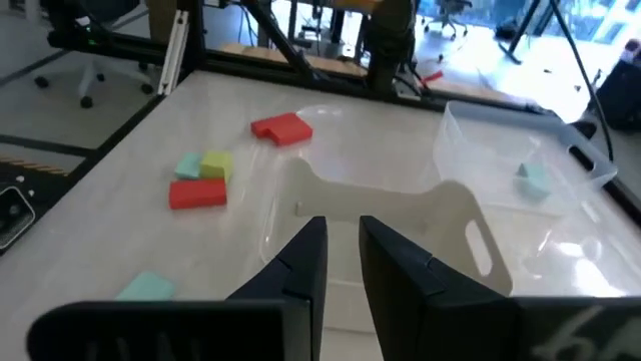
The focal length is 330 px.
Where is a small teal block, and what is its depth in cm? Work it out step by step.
Position in the image: (533, 182)
Endpoints: (519, 184), (548, 179)
Size in the image = sqrt((548 - 519)^2 + (184 - 179)^2) = 29 px
True size: about 4.3 cm
Distance = focal length * true size / size in the image = 330 * 4.3 / 29 = 48.9 cm
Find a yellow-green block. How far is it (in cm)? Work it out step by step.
Position in the image: (216, 164)
Endpoints: (200, 164), (232, 168)
Size in the image = sqrt((232 - 200)^2 + (168 - 164)^2) = 32 px
True size: about 3.7 cm
Distance = focal length * true size / size in the image = 330 * 3.7 / 32 = 38.2 cm
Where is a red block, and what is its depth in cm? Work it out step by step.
Position in the image: (192, 194)
Endpoints: (170, 195), (226, 192)
Size in the image = sqrt((226 - 170)^2 + (195 - 192)^2) = 56 px
True size: about 5.9 cm
Distance = focal length * true size / size in the image = 330 * 5.9 / 56 = 34.8 cm
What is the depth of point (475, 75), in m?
3.105
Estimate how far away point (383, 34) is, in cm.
56.3
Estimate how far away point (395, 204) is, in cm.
35.2
